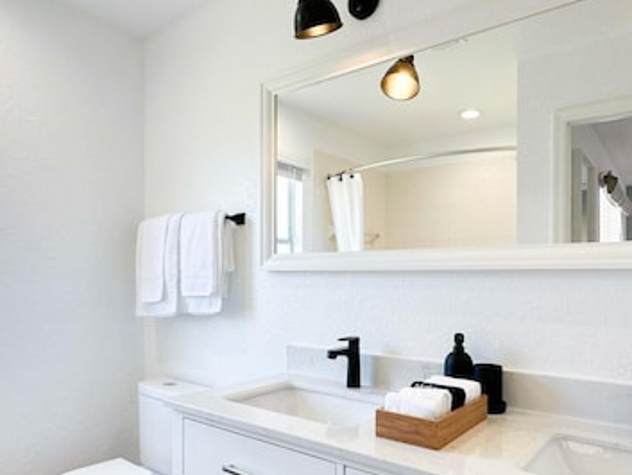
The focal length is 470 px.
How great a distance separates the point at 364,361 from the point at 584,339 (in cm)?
66

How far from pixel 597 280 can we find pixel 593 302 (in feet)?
0.18

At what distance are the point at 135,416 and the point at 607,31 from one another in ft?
7.85

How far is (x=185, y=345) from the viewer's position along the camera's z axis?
2186 millimetres

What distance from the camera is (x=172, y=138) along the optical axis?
2.36 meters

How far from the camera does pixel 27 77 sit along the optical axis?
7.06 feet

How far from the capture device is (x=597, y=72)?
1255 mm

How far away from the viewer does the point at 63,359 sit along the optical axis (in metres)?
2.09

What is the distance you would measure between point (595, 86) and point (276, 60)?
1124 mm

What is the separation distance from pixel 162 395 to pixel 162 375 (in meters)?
0.35

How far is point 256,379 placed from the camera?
67.2 inches

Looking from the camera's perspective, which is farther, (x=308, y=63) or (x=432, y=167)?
(x=308, y=63)

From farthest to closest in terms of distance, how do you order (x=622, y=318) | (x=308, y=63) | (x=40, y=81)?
1. (x=40, y=81)
2. (x=308, y=63)
3. (x=622, y=318)

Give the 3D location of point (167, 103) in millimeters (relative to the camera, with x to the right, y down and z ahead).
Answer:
(-704, -610, 2415)

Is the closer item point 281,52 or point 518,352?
point 518,352

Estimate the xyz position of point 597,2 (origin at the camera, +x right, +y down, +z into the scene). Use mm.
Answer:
(696, -562, 1262)

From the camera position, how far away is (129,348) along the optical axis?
2.34 meters

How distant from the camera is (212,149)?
2154mm

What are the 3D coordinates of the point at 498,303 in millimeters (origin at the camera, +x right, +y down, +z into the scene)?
(516, 196, 1311)

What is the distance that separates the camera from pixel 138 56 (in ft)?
8.44

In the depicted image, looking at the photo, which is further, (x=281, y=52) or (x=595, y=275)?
(x=281, y=52)

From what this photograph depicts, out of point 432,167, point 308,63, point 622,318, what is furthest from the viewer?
point 308,63

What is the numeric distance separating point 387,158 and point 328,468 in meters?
1.01
